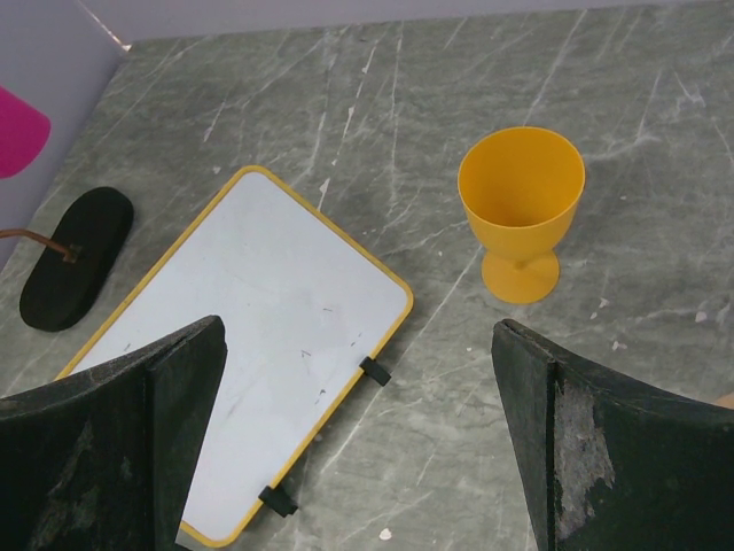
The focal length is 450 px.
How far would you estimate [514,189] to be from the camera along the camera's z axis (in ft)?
1.21

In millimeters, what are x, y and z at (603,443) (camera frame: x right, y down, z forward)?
(41, 31, 81)

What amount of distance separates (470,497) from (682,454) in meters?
0.37

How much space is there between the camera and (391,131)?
570 millimetres

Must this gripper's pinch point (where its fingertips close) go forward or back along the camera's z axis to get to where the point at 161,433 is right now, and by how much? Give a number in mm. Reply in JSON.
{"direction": "back", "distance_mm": 49}

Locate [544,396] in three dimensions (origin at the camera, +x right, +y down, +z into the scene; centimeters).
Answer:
(4.0, 3.0, 10.7)

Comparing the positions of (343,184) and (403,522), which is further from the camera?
(343,184)

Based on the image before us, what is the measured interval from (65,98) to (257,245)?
619 mm

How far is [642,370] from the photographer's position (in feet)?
1.27

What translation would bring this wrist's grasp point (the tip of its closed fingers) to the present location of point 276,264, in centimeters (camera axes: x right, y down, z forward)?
(-8.9, -2.4, 27.4)

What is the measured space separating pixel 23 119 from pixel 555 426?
565 millimetres

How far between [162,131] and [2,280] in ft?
1.08

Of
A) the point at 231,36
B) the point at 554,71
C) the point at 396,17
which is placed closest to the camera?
the point at 554,71

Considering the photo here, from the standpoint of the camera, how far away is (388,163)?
0.55m

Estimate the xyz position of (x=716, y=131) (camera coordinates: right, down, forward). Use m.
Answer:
(0.344, -0.142, 0.450)

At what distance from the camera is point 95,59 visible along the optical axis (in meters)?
0.82

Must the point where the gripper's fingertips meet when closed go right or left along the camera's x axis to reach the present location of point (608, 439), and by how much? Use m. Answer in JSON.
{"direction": "right", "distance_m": 0.044}

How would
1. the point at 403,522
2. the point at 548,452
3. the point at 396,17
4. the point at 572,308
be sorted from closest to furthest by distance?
the point at 548,452
the point at 403,522
the point at 572,308
the point at 396,17

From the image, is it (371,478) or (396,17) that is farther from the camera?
(396,17)

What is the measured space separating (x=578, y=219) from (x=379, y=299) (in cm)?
21.8

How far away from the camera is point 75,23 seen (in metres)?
0.77

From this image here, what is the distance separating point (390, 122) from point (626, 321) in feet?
1.18

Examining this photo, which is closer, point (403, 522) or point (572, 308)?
point (403, 522)

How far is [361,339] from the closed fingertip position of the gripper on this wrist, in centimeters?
28.8

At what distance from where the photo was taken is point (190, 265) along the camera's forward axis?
1.347 ft

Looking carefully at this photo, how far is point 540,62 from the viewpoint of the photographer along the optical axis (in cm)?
54.6

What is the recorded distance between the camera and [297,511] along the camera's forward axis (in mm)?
422
